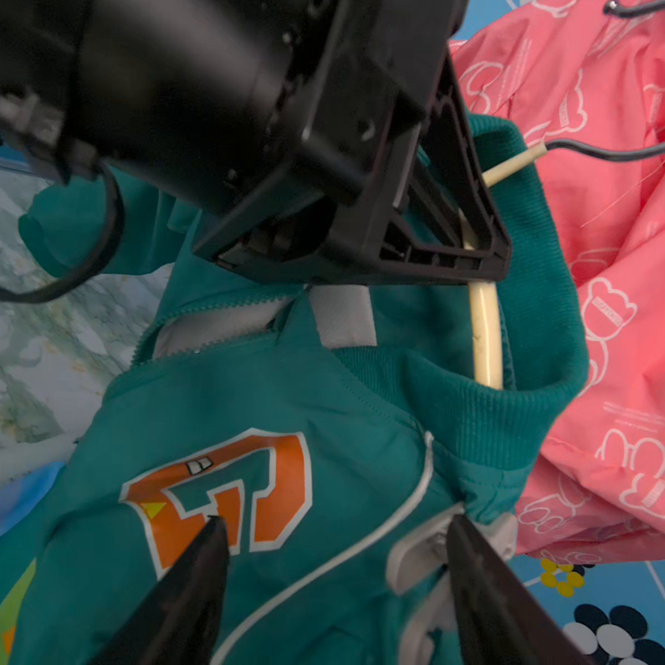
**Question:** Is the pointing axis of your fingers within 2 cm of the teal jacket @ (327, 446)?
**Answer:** yes

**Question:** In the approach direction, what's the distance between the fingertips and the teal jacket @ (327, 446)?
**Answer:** 3.8 cm

